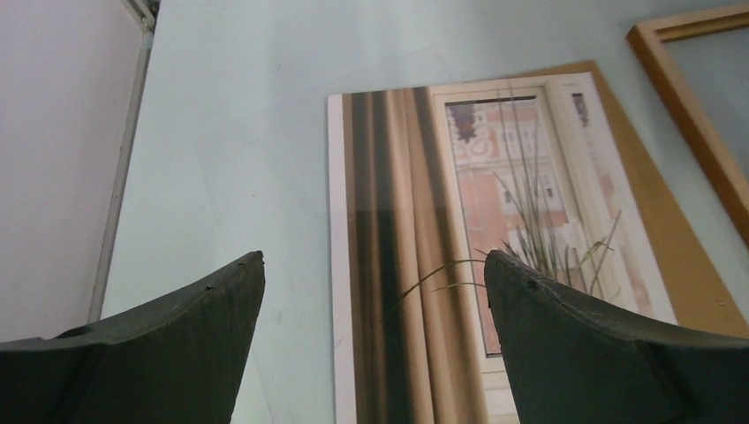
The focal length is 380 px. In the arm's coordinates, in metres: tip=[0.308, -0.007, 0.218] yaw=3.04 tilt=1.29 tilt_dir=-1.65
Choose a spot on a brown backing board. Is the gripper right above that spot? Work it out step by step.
Brown backing board: pixel (706, 309)
Where the gripper would land: (391, 327)
Offset right in the image ≈ 0.277 m
Offset up in the image ≈ 0.013 m
Image right, in the arm's axes = (cos(yaw), sin(yaw)) = (cos(3.04), sin(3.04)) = (-0.995, 0.101)
Image up, in the arm's axes = (-sin(yaw), cos(yaw)) = (-0.101, -0.995)
Move = offset right * image right + offset up * image up = 0.277 * (-0.995, 0.101) + 0.013 * (-0.101, -0.995) = (-0.277, 0.015) m
Target = tip + move = (0.308, -0.007) + (-0.277, 0.015) = (0.031, 0.008) m
Distance to move = sqrt((-0.277)^2 + 0.015^2) = 0.277 m
Lined up (within 0.02 m)? 0.277 >= 0.02, so no
